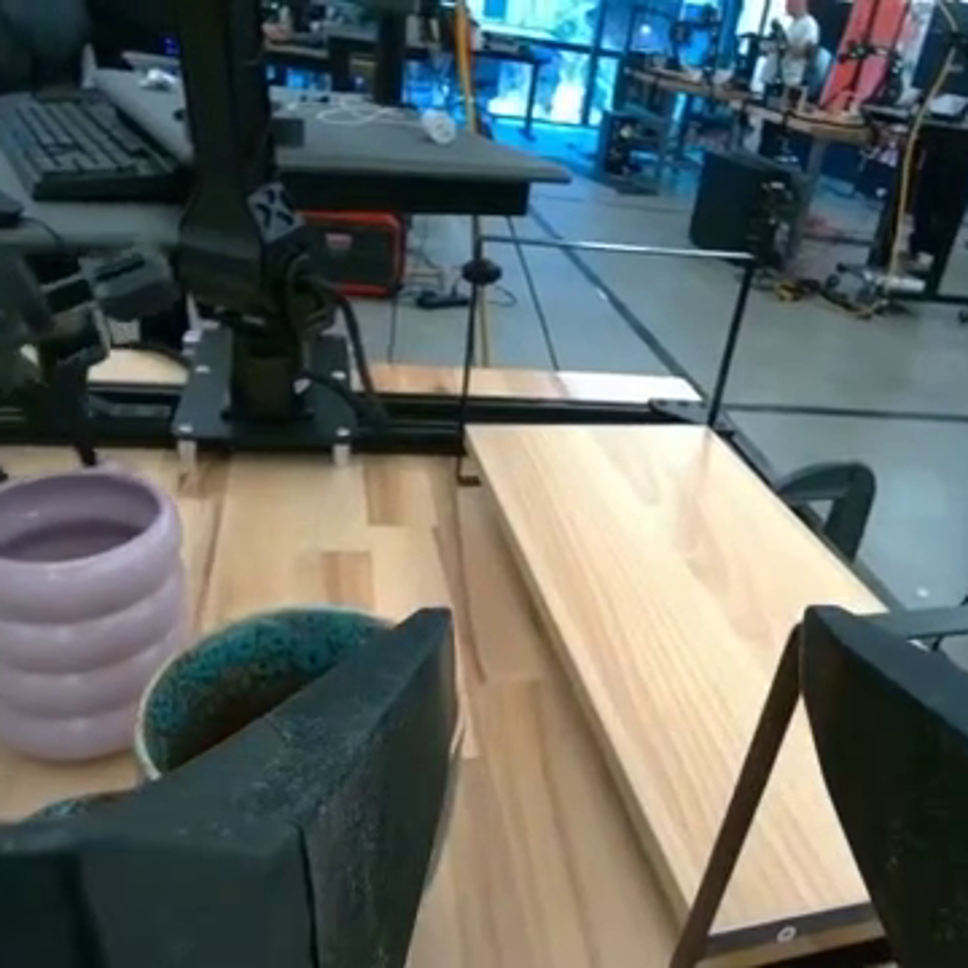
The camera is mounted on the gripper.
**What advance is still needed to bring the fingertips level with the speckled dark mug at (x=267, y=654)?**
17.5 cm.

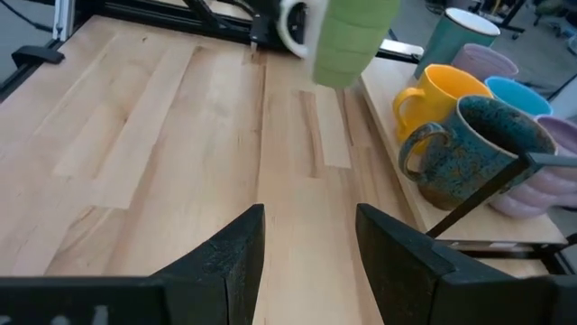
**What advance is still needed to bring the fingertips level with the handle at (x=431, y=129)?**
18.0 cm.

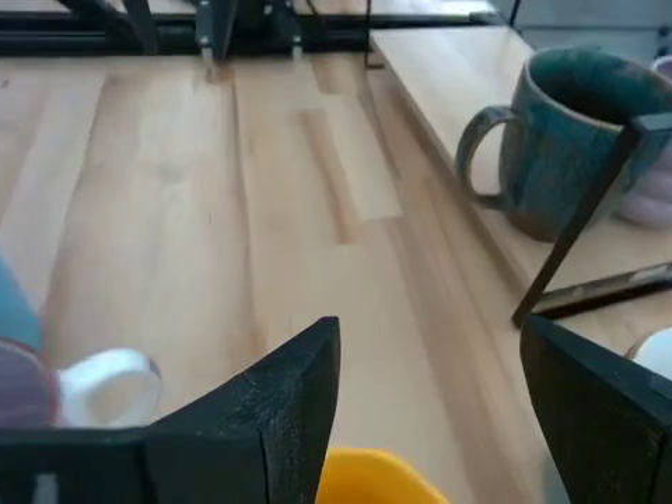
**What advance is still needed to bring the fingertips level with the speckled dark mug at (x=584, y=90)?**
24.7 cm.

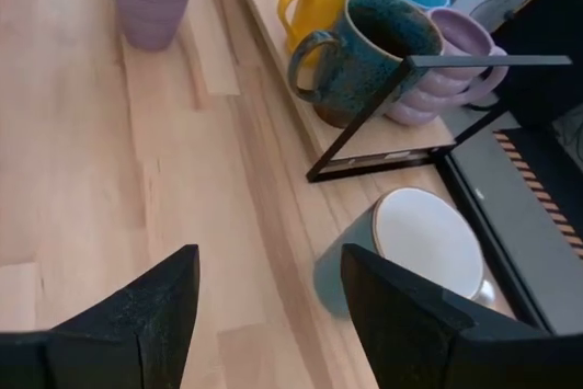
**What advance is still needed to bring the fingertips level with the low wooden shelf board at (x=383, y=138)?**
31.4 cm.

